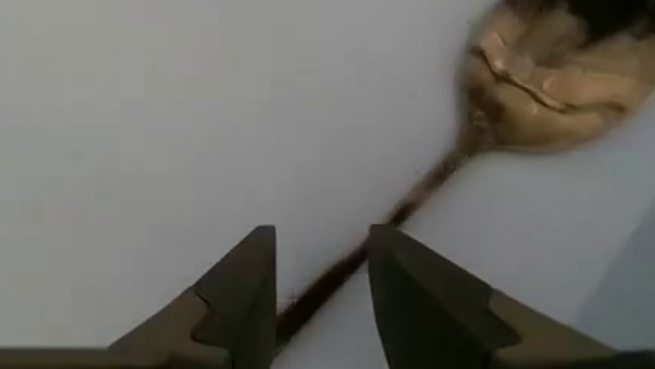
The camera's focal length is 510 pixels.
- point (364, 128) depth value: 12.7 cm
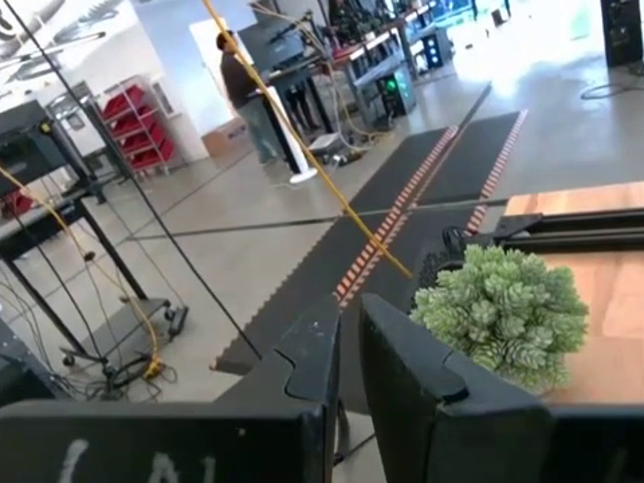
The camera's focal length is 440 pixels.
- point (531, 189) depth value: 239.5 cm
